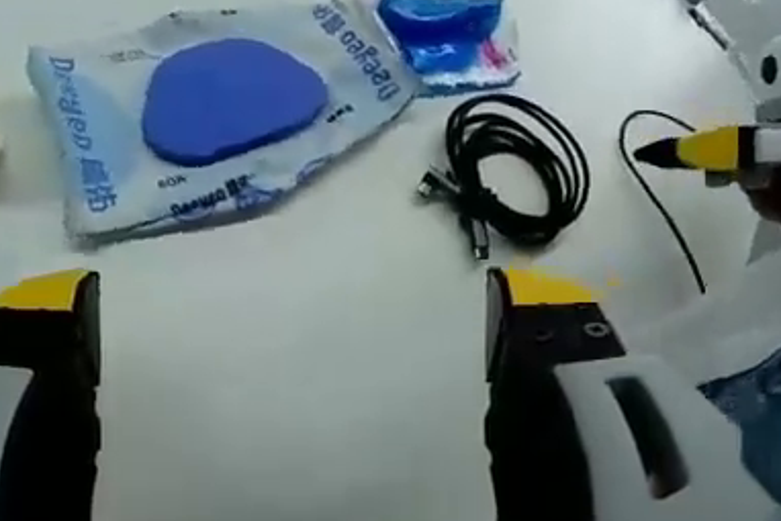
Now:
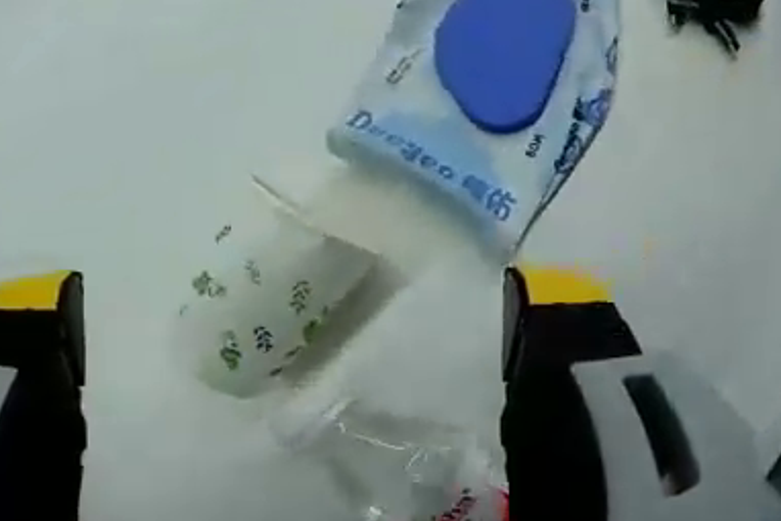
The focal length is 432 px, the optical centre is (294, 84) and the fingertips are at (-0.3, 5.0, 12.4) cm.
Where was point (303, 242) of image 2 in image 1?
out of view
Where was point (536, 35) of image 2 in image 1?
[258, 108]
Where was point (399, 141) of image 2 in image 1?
[69, 94]
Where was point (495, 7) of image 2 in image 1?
[246, 65]
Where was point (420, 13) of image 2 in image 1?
[185, 31]
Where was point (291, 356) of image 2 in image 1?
out of view
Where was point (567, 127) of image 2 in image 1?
[211, 190]
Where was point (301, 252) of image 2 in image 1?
out of view
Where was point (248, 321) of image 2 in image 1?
out of view
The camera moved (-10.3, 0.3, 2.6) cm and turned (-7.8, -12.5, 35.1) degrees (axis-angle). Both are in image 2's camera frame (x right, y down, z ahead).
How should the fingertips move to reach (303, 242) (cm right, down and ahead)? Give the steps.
In image 1: out of view, so can't triangulate
Depth ~ 13.8 cm
Right of the camera ~ 0.3 cm
Down from the camera ~ 5.3 cm
Offset = (right, down, depth) - fingertips = (0.3, 5.3, 13.8) - (-0.3, 5.0, 12.4) = (0.6, 0.3, 1.4) cm
Would the fingertips close on that exact spot? maybe
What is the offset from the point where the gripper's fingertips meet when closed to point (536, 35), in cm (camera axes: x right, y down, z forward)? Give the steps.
In image 1: (258, 108)
Lens distortion: too large to triangulate
Depth ~ 21.0 cm
Right of the camera ~ 13.3 cm
Down from the camera ~ -2.7 cm
Offset = (right, down, depth) - fingertips = (13.3, -2.7, 21.0) - (-0.3, 5.0, 12.4) = (13.6, -7.7, 8.6) cm
Would the fingertips close on that exact spot? no
